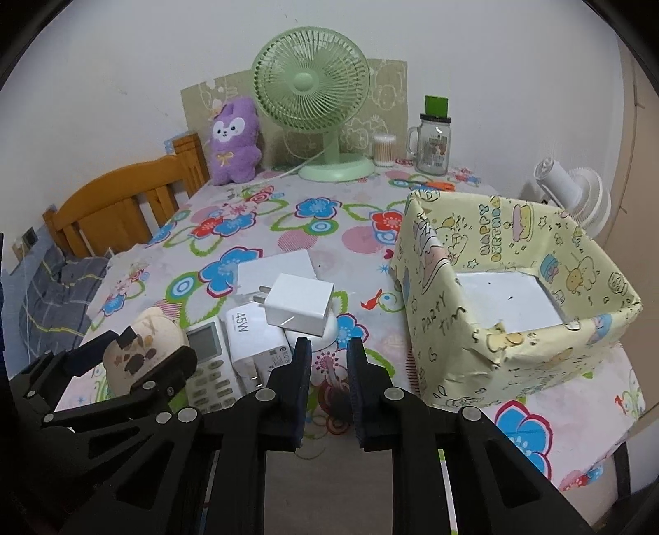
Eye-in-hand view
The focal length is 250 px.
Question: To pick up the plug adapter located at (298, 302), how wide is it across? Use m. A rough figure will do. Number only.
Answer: 0.05

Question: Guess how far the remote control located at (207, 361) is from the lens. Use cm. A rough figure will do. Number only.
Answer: 18

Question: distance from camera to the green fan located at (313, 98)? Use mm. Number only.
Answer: 350

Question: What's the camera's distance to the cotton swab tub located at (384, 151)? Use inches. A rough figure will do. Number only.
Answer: 21

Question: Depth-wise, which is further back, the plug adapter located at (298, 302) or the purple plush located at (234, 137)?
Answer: purple plush

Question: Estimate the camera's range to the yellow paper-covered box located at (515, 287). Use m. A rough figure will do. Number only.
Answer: 0.23

